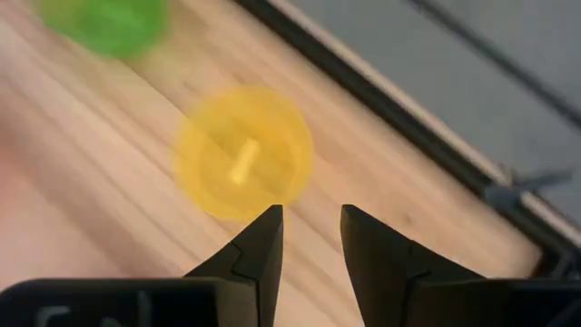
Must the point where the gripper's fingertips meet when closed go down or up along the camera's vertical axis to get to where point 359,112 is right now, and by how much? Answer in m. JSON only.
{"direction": "up", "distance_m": 0.076}

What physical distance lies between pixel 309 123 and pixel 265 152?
55 mm

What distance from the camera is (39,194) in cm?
26.8

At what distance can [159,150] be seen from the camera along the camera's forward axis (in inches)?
11.21

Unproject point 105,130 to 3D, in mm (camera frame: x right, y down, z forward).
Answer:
(-178, -35, 285)

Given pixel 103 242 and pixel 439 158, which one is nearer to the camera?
pixel 103 242

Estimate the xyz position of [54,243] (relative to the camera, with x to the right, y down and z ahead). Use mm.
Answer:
(-210, 70, 261)

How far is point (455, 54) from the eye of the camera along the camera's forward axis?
36.3cm

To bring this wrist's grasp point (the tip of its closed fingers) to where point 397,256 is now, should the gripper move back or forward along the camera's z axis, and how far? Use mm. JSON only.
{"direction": "back", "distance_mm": 42}

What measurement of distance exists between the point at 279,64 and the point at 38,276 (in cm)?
29.8

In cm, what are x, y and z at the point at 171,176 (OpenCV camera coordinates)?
(-11.2, 1.0, 28.1)

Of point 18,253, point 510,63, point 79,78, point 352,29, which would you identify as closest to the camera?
point 18,253

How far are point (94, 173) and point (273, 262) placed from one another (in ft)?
0.874

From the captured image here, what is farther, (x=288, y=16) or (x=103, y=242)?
(x=288, y=16)

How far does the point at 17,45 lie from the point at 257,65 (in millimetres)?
242

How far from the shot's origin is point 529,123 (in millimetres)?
347

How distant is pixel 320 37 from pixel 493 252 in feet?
0.960

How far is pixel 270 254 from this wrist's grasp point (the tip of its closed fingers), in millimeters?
40

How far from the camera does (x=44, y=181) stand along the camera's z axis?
271mm

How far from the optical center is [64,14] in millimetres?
304

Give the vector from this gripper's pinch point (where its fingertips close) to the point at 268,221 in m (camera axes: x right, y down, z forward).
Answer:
(-0.017, -0.002, -0.021)

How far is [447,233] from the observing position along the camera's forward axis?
30.2 cm

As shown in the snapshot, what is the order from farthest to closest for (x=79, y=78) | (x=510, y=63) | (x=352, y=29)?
(x=510, y=63) > (x=352, y=29) > (x=79, y=78)

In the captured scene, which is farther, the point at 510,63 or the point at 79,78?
the point at 510,63

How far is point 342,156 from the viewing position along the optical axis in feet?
0.993

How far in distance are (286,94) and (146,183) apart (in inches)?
6.42

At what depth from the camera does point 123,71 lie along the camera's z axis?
0.298 meters
